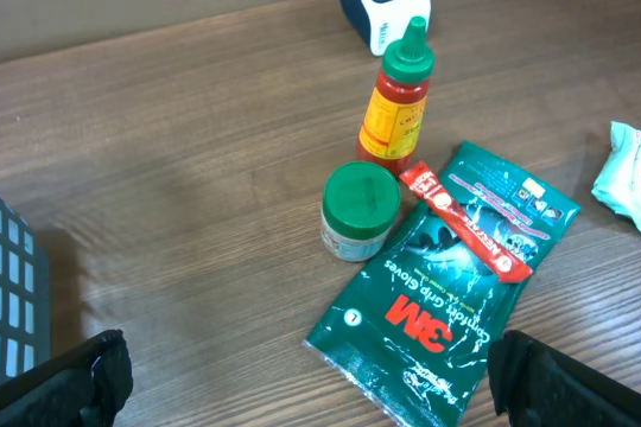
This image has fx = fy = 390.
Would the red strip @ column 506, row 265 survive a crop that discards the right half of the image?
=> No
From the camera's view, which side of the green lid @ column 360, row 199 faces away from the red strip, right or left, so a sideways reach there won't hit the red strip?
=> Left
